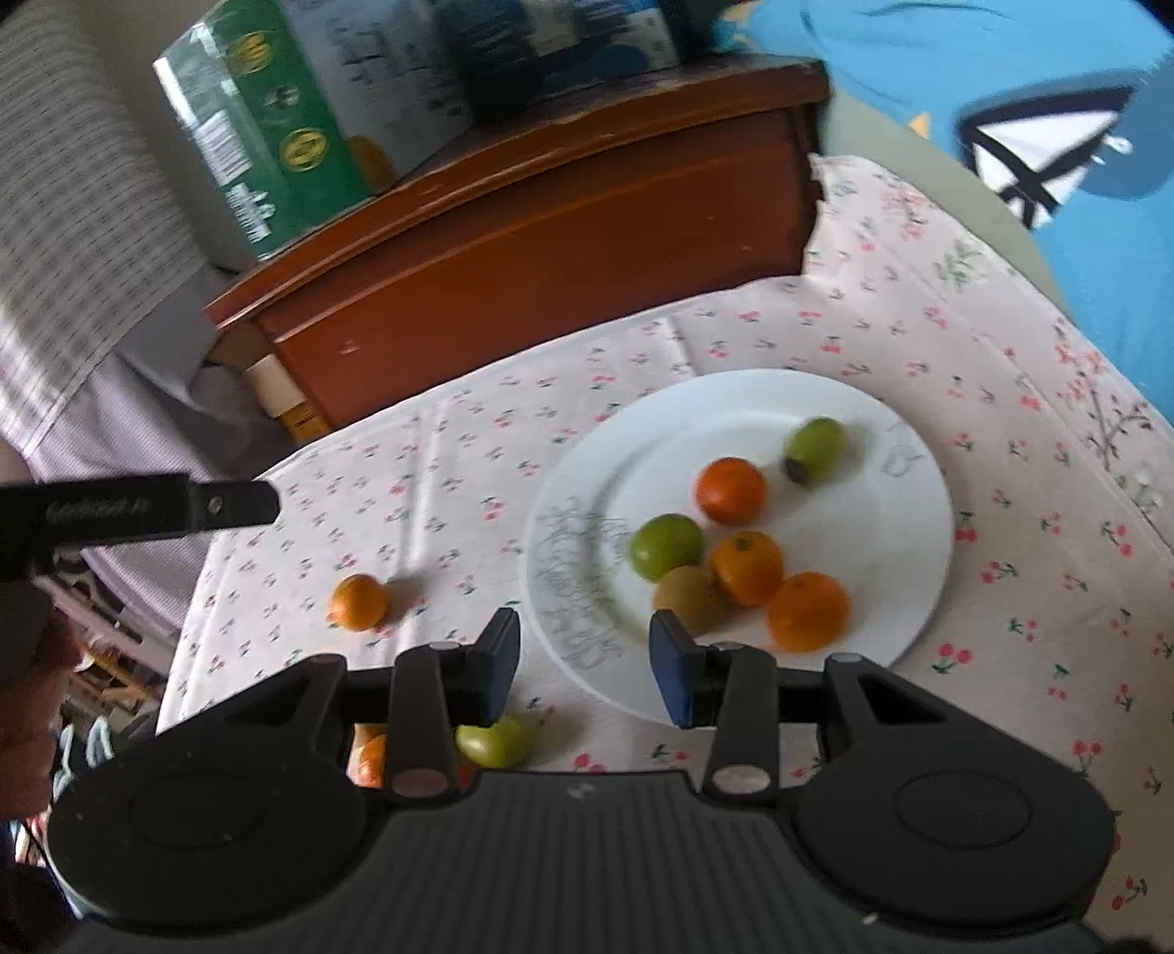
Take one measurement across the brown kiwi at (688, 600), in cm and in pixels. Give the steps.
Real size: about 2.9 cm
Endpoints: (670, 571), (707, 631)
Size in the image = sqrt((707 - 670)^2 + (631 - 571)^2) = 70 px
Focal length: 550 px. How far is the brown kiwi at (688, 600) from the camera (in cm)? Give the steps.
Depth = focal length * real size / size in the image = 550 * 2.9 / 70 = 22.8 cm
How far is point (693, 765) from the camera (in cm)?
18.6
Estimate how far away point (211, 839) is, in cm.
3.9
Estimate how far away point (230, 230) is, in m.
0.654
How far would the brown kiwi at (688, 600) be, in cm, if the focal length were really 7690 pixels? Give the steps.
Depth = focal length * real size / size in the image = 7690 * 2.9 / 70 = 318.6 cm
